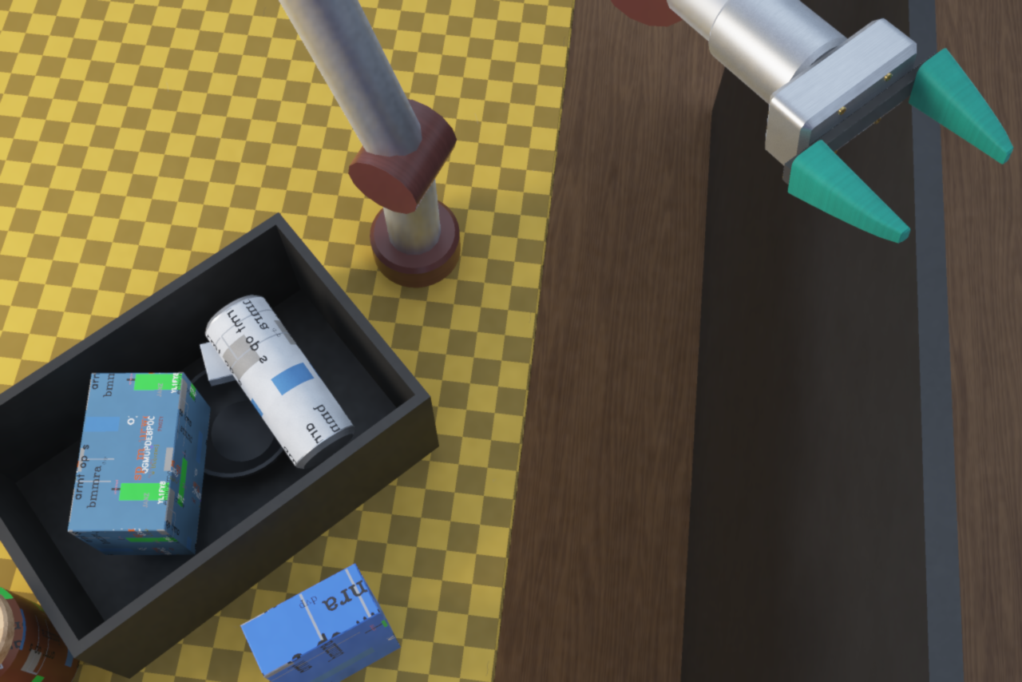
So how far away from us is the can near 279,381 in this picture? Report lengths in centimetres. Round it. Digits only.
83
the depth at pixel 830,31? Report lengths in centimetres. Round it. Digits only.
63
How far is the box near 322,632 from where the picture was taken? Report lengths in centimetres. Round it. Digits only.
71
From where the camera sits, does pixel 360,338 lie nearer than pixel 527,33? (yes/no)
Yes
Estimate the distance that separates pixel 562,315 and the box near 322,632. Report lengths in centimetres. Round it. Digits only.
120
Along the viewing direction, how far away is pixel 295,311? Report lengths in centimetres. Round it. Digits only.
97
